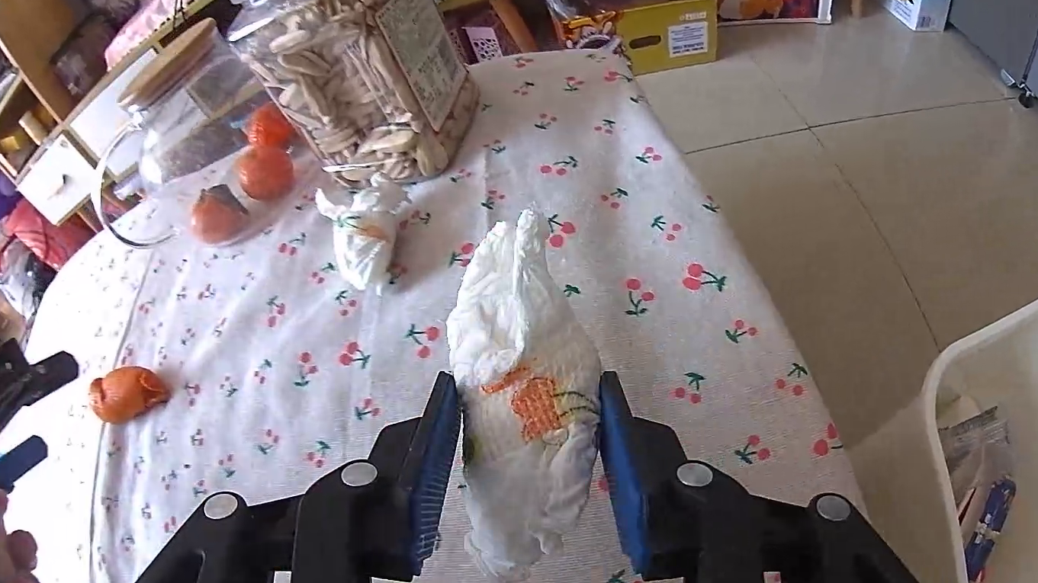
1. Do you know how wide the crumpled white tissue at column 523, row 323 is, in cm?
3.2 centimetres
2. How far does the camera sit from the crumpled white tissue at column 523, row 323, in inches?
4.4 inches
